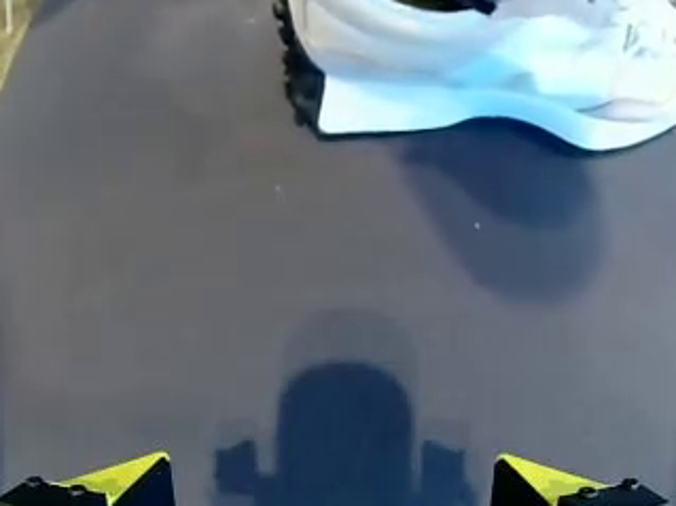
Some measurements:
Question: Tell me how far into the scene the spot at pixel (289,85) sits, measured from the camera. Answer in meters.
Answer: 0.260 m

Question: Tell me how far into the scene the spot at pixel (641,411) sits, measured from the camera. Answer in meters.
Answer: 0.203 m

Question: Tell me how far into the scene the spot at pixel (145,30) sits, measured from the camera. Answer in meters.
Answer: 0.281 m

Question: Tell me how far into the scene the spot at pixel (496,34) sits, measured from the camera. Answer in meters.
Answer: 0.170 m

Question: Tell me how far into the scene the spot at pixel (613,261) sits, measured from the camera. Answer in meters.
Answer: 0.225 m

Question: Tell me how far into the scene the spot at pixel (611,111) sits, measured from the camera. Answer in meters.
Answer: 0.209 m

